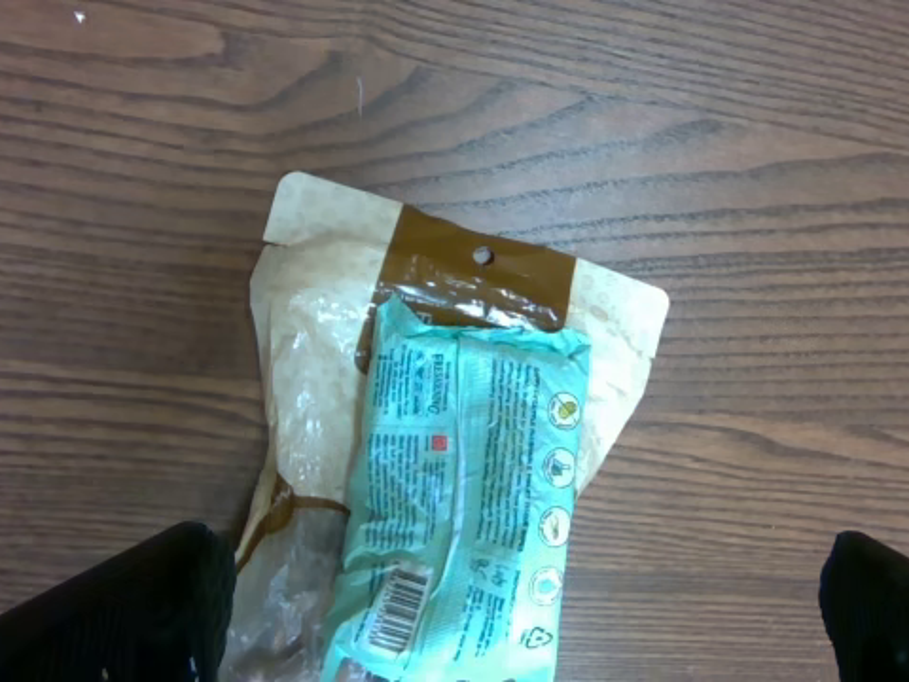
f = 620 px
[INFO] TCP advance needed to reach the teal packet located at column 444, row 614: 6.8 cm
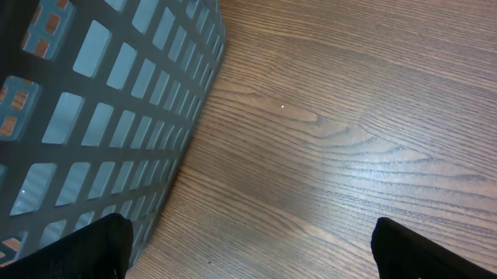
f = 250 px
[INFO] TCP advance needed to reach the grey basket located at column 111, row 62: 7.2 cm
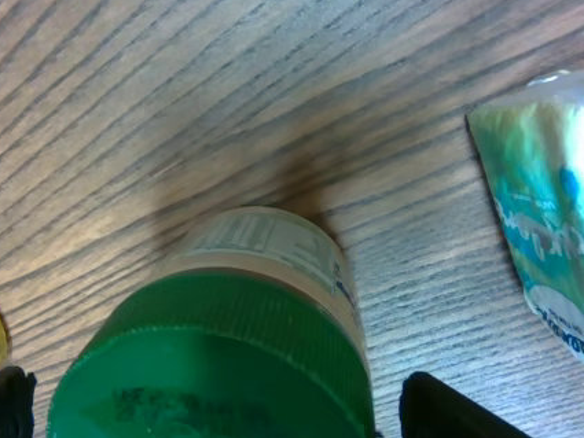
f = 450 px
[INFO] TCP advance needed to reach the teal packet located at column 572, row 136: 1.6 cm
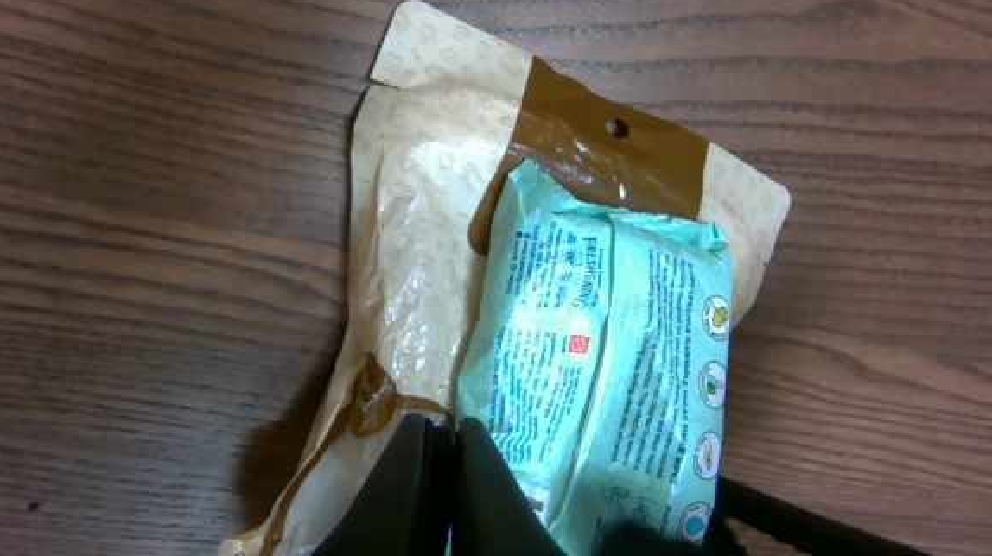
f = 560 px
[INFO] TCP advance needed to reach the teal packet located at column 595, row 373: 5.2 cm
